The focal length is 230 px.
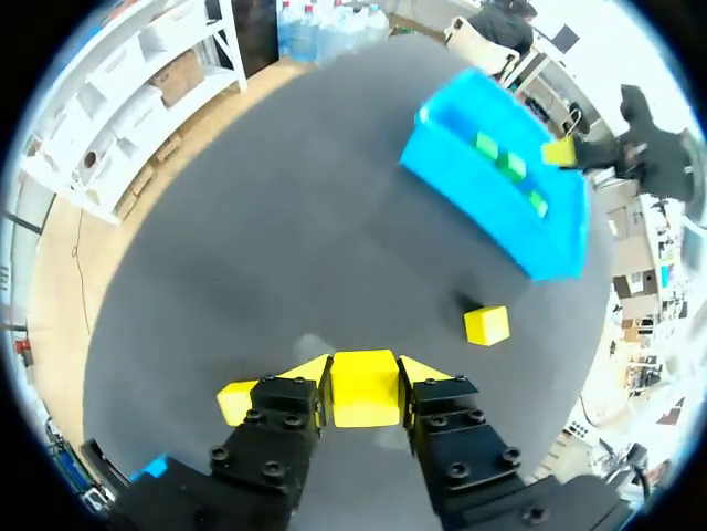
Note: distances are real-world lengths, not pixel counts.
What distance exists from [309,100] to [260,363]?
0.953 feet

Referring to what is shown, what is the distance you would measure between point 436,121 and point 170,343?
38.7 cm

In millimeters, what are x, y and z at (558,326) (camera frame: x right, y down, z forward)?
(282, 82, 243)

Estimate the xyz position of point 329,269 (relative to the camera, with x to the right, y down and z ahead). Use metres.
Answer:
(-0.030, -0.001, 0.198)

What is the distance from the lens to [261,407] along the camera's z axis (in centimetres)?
7.0

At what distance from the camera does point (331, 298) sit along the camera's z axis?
0.642ft

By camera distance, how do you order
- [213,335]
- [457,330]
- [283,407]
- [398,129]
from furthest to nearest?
[398,129] → [457,330] → [213,335] → [283,407]

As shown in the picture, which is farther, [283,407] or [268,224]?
[268,224]

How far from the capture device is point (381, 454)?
18.0 centimetres

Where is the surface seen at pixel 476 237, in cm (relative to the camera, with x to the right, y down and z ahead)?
(12.2, -3.6, 23.1)

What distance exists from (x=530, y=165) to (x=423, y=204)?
0.682 ft

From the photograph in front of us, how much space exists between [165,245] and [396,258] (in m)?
0.23

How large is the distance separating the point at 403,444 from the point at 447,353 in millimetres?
106

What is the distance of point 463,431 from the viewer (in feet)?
0.19

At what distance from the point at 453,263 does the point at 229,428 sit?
27.8 centimetres

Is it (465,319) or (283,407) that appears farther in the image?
(465,319)

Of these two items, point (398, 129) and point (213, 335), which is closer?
point (213, 335)

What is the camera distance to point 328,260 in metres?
0.20

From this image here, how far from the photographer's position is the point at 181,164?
862 mm

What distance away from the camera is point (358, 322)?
0.20m

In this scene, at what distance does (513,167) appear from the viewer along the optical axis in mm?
216

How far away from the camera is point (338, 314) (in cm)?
19.5

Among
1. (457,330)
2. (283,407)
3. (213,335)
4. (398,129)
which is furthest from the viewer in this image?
(398,129)
